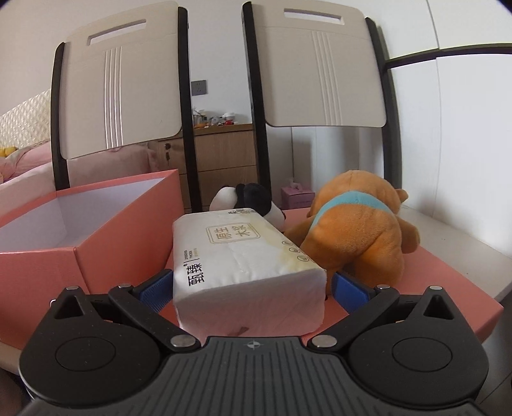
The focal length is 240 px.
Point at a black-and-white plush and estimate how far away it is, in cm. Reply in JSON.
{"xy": [250, 200], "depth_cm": 26.5}
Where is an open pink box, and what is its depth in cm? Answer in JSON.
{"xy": [96, 243], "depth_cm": 12.4}
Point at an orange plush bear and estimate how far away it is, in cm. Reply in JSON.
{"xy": [355, 230], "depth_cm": 16.5}
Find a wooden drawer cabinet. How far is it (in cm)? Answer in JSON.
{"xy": [224, 154], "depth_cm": 88.1}
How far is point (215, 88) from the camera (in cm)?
116.0
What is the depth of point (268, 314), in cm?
12.2
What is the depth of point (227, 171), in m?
0.908
